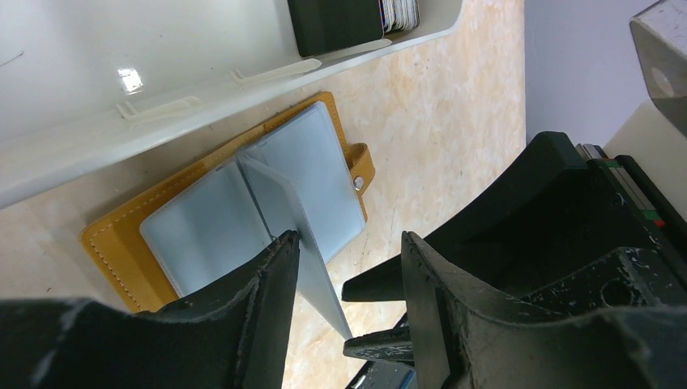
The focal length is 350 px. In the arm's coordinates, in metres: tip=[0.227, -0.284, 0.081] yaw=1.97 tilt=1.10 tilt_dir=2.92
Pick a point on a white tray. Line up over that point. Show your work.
White tray: at (144, 56)
Going straight down, the gripper lands at: (270, 226)
Gap right in the picture ~ -0.057 m
Gap up in the picture ~ 0.077 m
Picture right, in the arm's axes = (cos(yaw), sin(yaw)) = (cos(1.97), sin(1.97)) = (-0.389, 0.921)
Picture up, in the arm's axes = (-sin(yaw), cos(yaw)) = (-0.921, -0.389)
Move = gap right * picture right + gap up * picture up = -0.057 * (-0.389, 0.921) + 0.077 * (-0.921, -0.389) = (-0.049, -0.082) m
Target = tip + move = (0.227, -0.284) + (-0.049, -0.082) = (0.178, -0.366) m
Distance to move = sqrt((-0.049)**2 + (-0.082)**2) = 0.096 m
Lined up before the move (within 0.02 m)? 0.096 >= 0.02, so no
